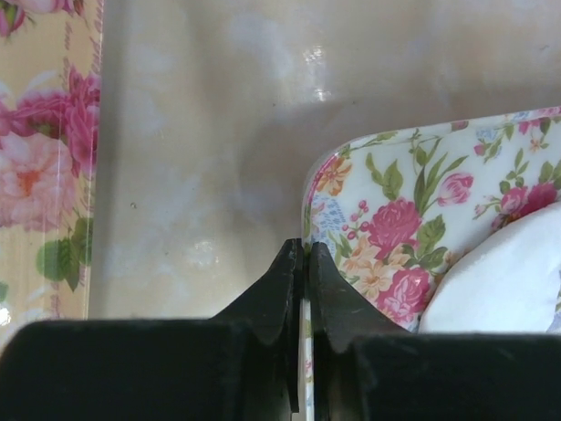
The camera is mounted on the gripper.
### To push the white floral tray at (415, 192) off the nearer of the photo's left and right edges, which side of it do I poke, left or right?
Left.

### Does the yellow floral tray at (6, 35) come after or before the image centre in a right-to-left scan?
After.

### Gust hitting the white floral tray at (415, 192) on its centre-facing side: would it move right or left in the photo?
Right.

